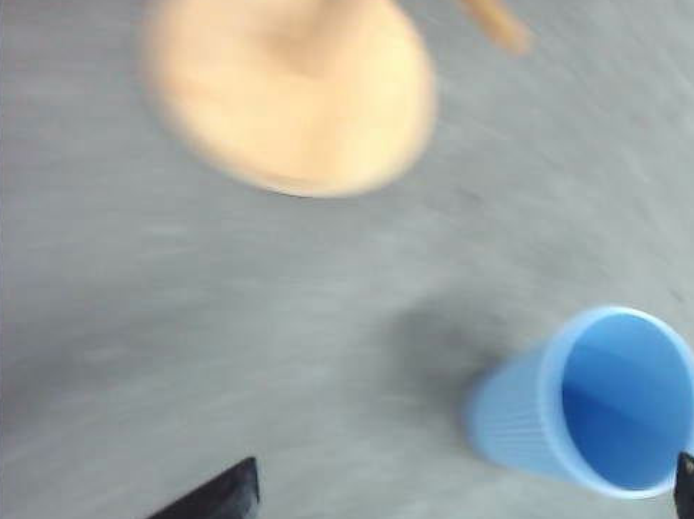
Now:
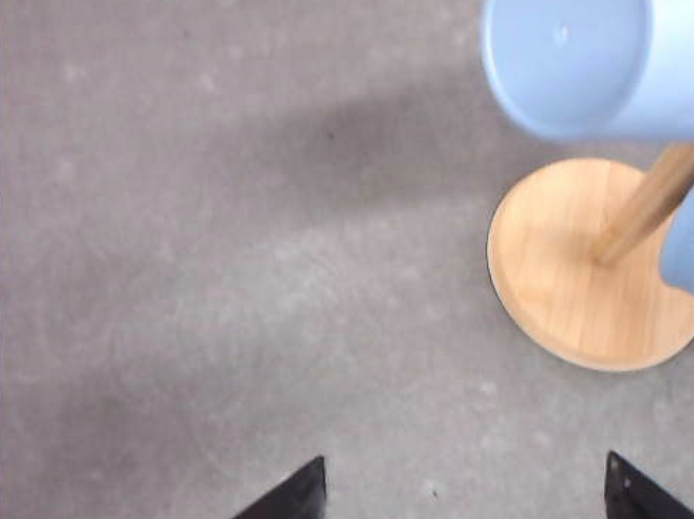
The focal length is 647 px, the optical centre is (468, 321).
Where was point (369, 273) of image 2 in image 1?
out of view
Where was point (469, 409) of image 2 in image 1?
[141, 260]
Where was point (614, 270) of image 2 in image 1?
[314, 81]
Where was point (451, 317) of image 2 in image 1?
[104, 146]
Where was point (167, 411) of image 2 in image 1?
out of view
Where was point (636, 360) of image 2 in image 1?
[347, 186]
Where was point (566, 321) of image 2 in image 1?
[257, 144]
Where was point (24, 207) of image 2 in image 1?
out of view
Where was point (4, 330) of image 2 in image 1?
out of view
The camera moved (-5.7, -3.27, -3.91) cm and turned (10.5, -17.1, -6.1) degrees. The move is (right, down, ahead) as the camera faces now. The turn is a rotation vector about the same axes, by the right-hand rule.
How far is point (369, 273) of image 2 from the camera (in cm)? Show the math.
In image 1: out of view, so can't triangulate
Depth by eye ≈ 40.5 cm
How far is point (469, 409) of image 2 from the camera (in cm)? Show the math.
In image 1: (141, 260)
Lens distortion: small
With the camera's turn undone = (141, 260) rotated by (-10.5, 17.1, 6.1) degrees = (359, 358)
Parallax in x = 359 - 469 = -110 px
Pixels from centre = 359 - 468 = -109 px
Depth = (focal length × move right - pixels from centre × move ahead) / parallax = (647 × (-5.7) - (-109) × (-3.91)) / (-110) = (-3687.9 - 426.19) / (-110) = -4114.09 / (-110) = 37.4 cm
